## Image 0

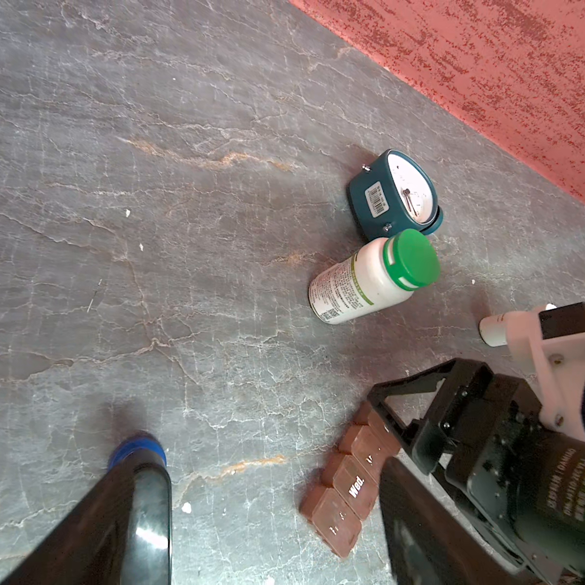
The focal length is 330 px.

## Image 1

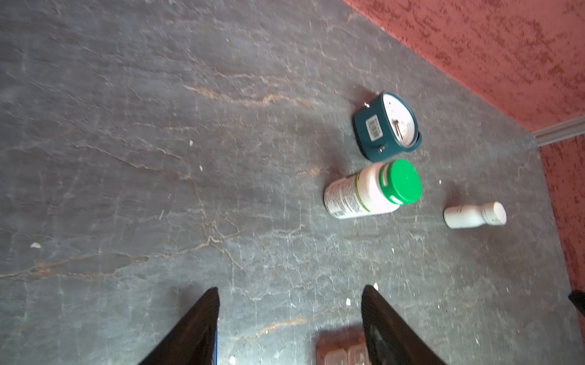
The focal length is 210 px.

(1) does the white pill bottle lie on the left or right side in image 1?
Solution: right
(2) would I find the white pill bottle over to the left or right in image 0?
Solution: right
